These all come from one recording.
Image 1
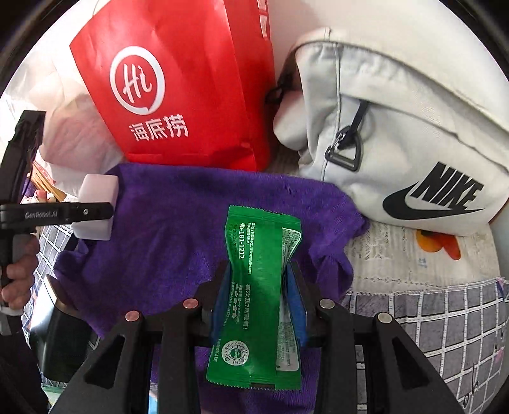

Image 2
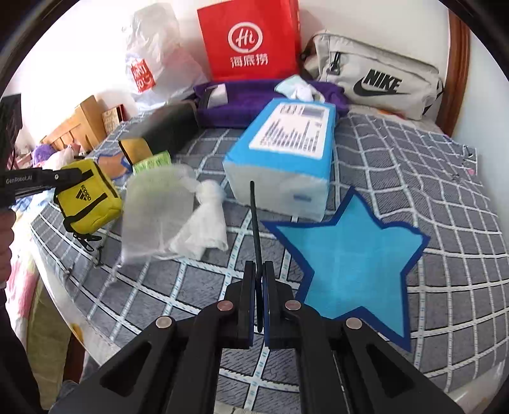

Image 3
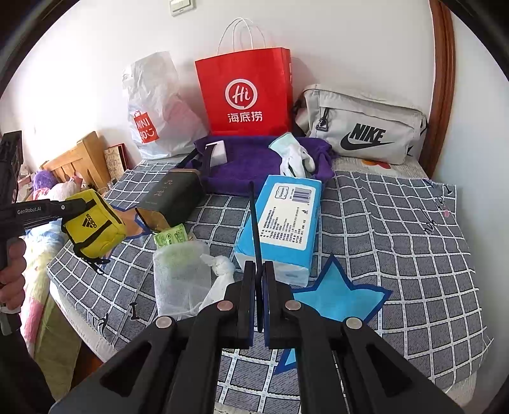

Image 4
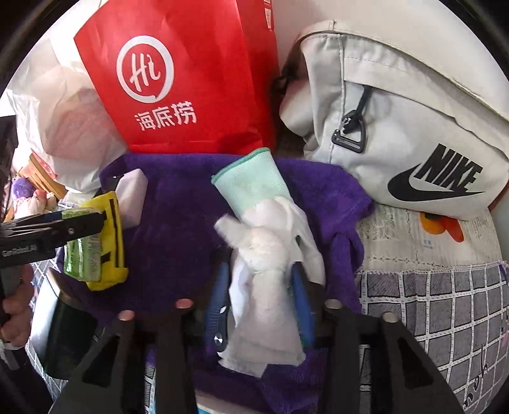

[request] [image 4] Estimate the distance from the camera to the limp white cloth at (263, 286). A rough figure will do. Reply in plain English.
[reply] About 11 centimetres from the camera.
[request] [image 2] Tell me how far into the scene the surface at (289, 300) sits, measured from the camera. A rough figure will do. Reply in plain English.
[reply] It's 8 centimetres away.
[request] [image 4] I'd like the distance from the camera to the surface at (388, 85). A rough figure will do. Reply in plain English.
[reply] 11 centimetres, roughly.
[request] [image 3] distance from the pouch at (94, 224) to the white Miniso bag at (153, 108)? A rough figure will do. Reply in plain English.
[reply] Looks like 37 centimetres.
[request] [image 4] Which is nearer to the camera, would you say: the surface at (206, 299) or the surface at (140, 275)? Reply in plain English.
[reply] The nearer one is the surface at (206, 299).
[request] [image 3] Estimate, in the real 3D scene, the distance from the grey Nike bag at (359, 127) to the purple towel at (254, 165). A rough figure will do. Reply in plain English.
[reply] About 27 centimetres.
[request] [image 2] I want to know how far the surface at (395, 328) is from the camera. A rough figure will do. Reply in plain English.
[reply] The camera is 10 centimetres from the surface at (395, 328).
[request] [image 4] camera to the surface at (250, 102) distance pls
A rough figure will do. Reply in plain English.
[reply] I'd say 16 centimetres.
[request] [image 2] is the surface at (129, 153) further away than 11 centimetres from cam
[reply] yes
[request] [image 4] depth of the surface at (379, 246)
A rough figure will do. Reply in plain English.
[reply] 17 centimetres or so.
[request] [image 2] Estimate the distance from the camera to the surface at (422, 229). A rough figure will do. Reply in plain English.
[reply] Roughly 15 centimetres from the viewpoint.
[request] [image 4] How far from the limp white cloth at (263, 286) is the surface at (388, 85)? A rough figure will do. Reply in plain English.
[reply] ~18 centimetres
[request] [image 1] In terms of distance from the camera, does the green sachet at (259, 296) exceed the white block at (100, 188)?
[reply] no
